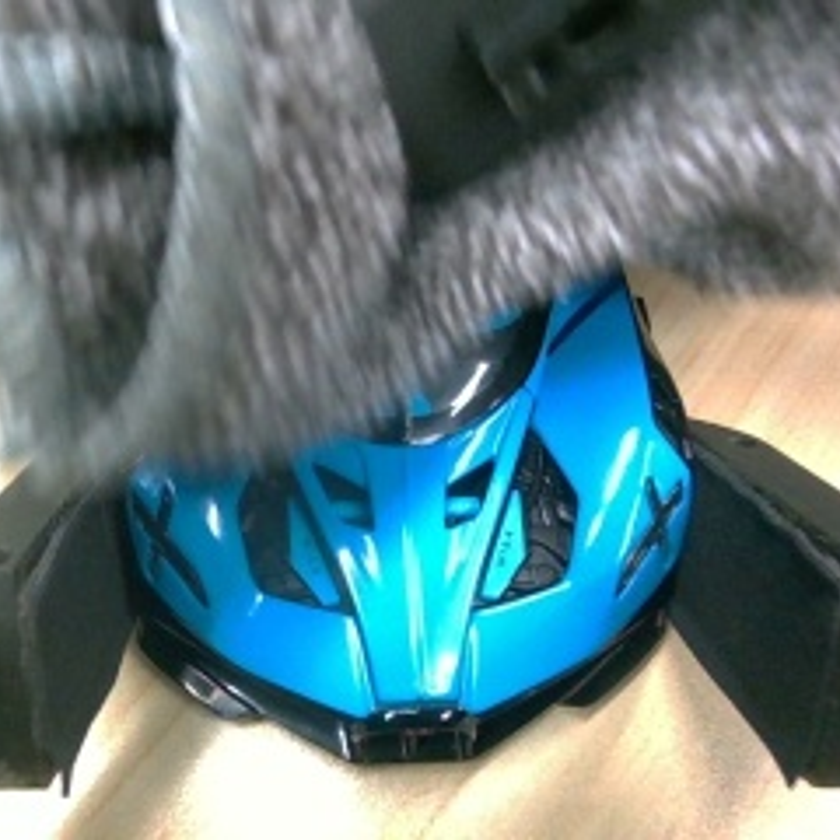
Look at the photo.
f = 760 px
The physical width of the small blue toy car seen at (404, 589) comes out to 1.3 in.
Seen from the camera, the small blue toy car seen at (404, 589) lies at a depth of 3.0 in.
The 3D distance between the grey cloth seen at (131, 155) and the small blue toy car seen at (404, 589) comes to 1.9 in.
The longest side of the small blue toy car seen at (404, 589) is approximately 2.4 in.
